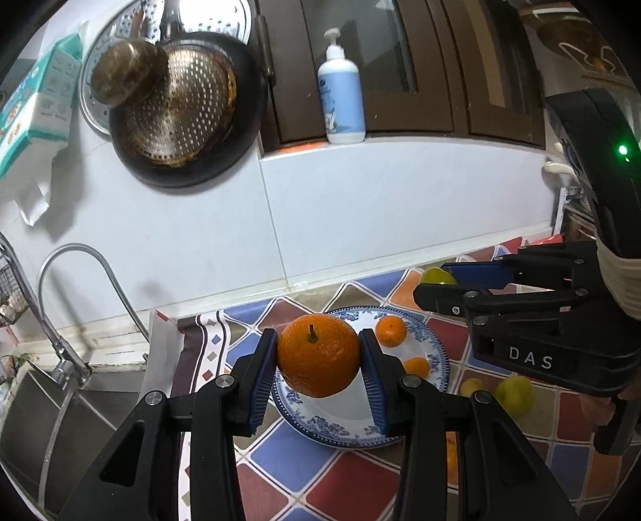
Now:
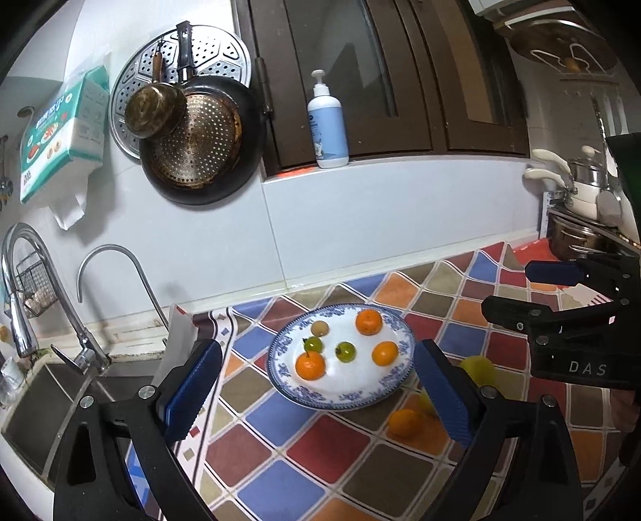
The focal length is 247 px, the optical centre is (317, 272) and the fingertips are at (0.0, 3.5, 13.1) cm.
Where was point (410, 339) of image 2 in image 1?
[439, 352]
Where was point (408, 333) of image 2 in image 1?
[436, 344]
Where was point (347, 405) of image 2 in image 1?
[376, 440]
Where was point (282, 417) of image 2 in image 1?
[295, 455]
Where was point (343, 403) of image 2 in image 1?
[371, 438]
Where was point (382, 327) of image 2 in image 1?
[406, 337]
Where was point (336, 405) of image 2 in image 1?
[363, 441]
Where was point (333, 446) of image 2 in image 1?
[361, 488]
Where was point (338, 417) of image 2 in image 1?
[366, 454]
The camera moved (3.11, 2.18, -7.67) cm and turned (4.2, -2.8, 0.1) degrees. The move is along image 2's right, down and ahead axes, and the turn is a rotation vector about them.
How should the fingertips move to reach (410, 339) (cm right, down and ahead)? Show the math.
In image 1: (439, 352)
Lens distortion: too large to triangulate
Depth ≈ 33.0 cm
Right of the camera ≈ 13.4 cm
Down from the camera ≈ 9.7 cm
Offset = (right, down, depth) − fingertips = (13.4, 9.7, 33.0) − (0.0, 3.5, 13.1) = (13.4, 6.2, 19.9) cm
Between the fingers? no
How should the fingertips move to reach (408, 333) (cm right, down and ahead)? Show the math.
In image 1: (436, 344)
Lens distortion: too large to triangulate
Depth ≈ 34.3 cm
Right of the camera ≈ 13.7 cm
Down from the camera ≈ 9.2 cm
Offset = (right, down, depth) − fingertips = (13.7, 9.2, 34.3) − (0.0, 3.5, 13.1) = (13.7, 5.7, 21.2) cm
Between the fingers? no
